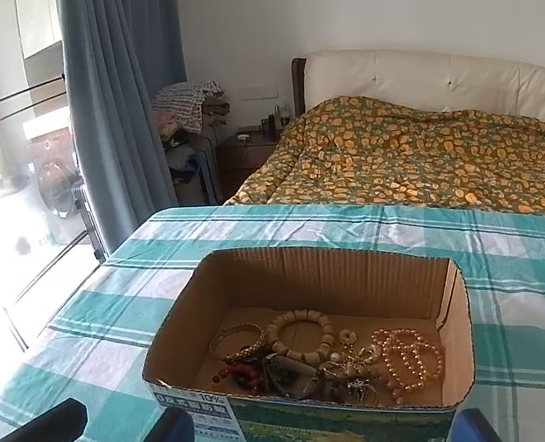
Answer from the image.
what depth is pixel <232, 35> at
Measure in m. Digits only. 2.43
Compute the depth of pixel <431, 9> in camera coordinates. Measure in m. Digits only. 1.99
From where the camera stands, is pixel <125, 45> or pixel <246, 71> closer? pixel <125, 45>
Under 1 m from the camera, pixel <506, 242>? (yes/no) Yes.
Pixel <212, 145> vs pixel <143, 294>: is the first one farther from the camera? (yes/no) Yes.
How far is pixel <431, 9> away from pixel <246, 71>? Measure in m. Digits only. 1.23
need distance pixel <232, 35> to pixel <212, 145>
Measure in m. Digits only. 0.77
